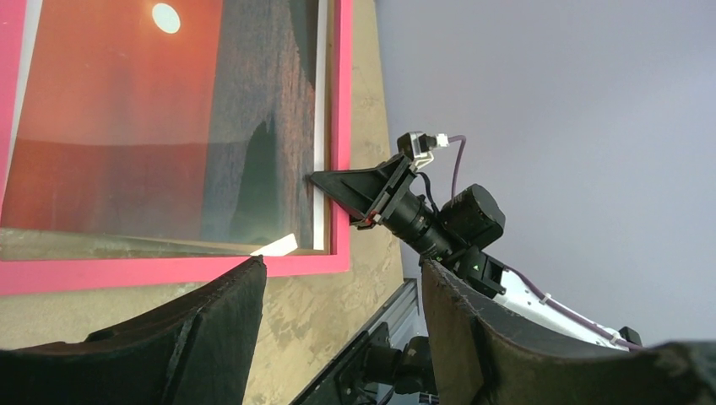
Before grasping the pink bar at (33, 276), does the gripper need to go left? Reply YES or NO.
YES
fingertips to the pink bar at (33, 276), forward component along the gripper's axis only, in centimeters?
4.4 centimeters
